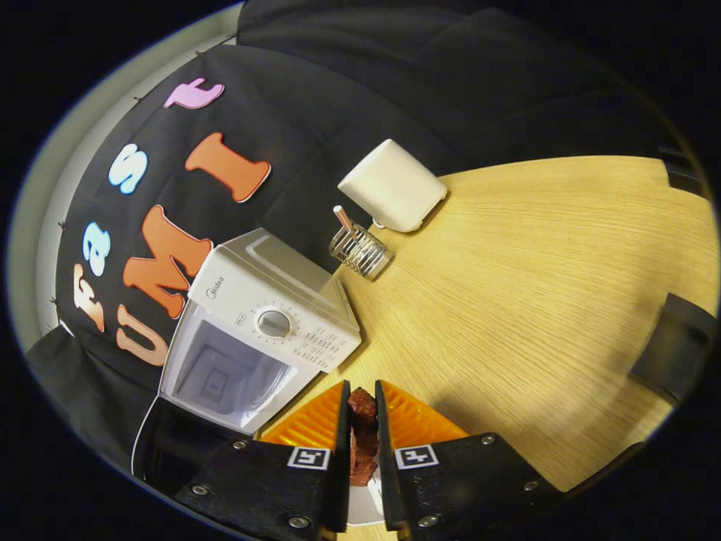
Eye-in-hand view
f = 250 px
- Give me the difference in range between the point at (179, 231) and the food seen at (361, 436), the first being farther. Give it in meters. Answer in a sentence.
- My estimate is 0.490 metres.
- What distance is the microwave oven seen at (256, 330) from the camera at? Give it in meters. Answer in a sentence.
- Its depth is about 0.270 metres.
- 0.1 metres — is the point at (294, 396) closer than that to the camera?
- no
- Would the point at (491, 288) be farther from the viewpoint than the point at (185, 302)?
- no
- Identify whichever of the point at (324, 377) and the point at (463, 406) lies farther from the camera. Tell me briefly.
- the point at (324, 377)
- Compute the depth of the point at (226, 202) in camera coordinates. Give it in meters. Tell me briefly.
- 0.607 metres or so.
